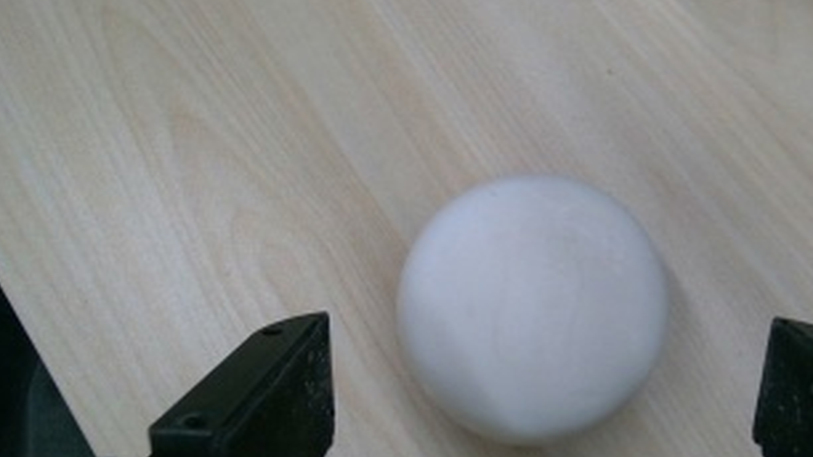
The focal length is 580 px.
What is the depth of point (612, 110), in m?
0.178
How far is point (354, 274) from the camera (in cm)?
17.1
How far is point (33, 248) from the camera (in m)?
0.171
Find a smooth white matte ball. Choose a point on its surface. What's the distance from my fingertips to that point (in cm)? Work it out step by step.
Where the fingertips would meet: pixel (533, 336), depth ≈ 11.2 cm
Smooth white matte ball: pixel (532, 306), depth ≈ 13.1 cm
Ahead = object depth - fingertip depth = 13.1 - 11.2 = 1.9 cm
Right of the fingertips ≈ 0.1 cm
Down from the fingertips ≈ -0.6 cm
Total distance = sqrt(ahead^2 + right^2 + down^2) = sqrt(1.9^2 + 0.1^2 + (-0.6)^2) = 2.0 cm
